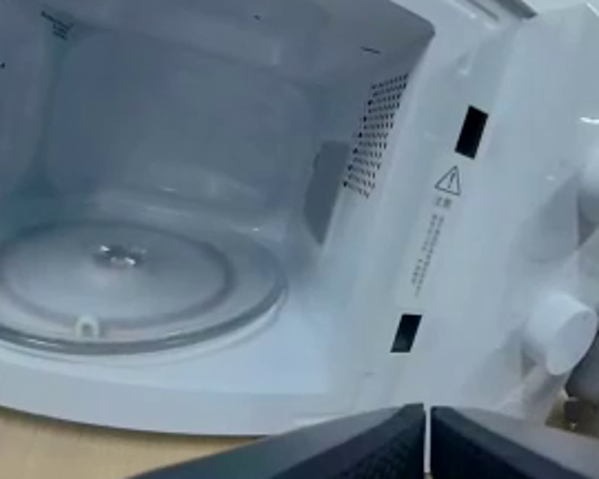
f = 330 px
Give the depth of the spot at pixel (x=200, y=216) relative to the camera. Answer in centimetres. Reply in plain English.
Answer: From the viewpoint of this photo, the spot at pixel (x=200, y=216) is 39.1 cm away.
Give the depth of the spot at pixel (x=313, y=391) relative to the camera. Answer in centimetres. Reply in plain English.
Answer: From the viewpoint of this photo, the spot at pixel (x=313, y=391) is 16.6 cm away.
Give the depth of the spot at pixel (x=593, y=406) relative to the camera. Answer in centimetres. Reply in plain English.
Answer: From the viewpoint of this photo, the spot at pixel (x=593, y=406) is 15.1 cm away.
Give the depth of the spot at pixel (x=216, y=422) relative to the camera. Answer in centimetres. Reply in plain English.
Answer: From the viewpoint of this photo, the spot at pixel (x=216, y=422) is 16.1 cm away.
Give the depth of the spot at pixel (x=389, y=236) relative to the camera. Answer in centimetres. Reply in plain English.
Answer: From the viewpoint of this photo, the spot at pixel (x=389, y=236) is 14.2 cm away.
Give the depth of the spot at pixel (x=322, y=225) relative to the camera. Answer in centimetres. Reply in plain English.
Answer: From the viewpoint of this photo, the spot at pixel (x=322, y=225) is 23.5 cm away.
